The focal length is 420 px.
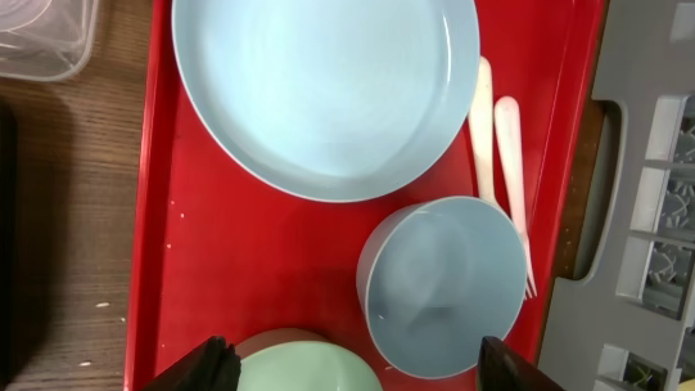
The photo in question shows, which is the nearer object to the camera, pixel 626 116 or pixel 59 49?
pixel 59 49

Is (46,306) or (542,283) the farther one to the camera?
(542,283)

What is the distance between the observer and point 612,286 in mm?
311

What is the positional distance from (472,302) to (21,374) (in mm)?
279

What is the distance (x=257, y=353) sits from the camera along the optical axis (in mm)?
220

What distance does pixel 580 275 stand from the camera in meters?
0.348

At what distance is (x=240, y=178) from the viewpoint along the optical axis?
0.254 meters

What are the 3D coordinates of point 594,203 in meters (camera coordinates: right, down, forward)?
(0.212, 0.007, 0.350)

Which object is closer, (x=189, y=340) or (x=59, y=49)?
(x=59, y=49)

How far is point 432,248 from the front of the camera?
0.300m

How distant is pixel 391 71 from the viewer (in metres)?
0.275

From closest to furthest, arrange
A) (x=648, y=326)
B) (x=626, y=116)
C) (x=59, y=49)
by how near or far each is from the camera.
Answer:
1. (x=59, y=49)
2. (x=648, y=326)
3. (x=626, y=116)

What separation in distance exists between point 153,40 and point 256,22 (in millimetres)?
57

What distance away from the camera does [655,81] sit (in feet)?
0.968

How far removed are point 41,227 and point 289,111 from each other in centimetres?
14.9

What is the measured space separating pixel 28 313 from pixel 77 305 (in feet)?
0.075

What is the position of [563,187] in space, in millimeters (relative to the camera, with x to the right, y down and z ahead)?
(170, -6, 323)

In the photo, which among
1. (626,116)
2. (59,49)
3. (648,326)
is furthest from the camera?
(626,116)

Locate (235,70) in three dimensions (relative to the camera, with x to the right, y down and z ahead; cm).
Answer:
(-6.4, -7.2, 24.3)

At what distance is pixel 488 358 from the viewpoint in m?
0.086

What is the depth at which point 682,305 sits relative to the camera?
0.871ft

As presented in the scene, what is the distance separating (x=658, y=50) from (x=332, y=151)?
0.815ft

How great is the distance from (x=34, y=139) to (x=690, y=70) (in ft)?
1.319
